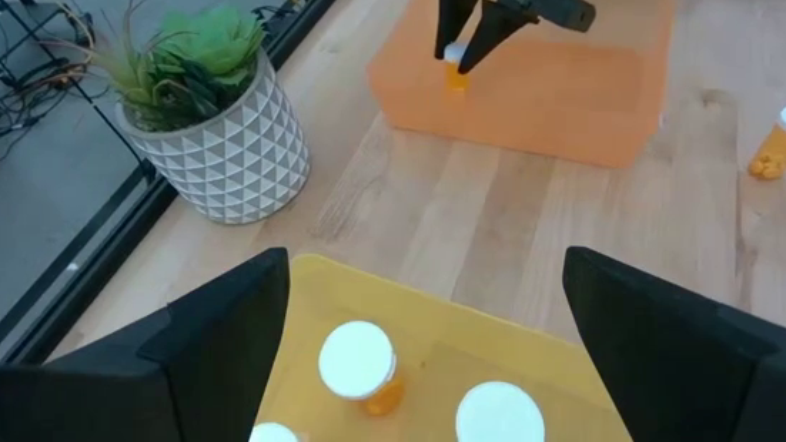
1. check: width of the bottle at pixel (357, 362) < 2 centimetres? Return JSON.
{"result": false}
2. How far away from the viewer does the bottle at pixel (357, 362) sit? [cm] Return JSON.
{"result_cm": 26.9}
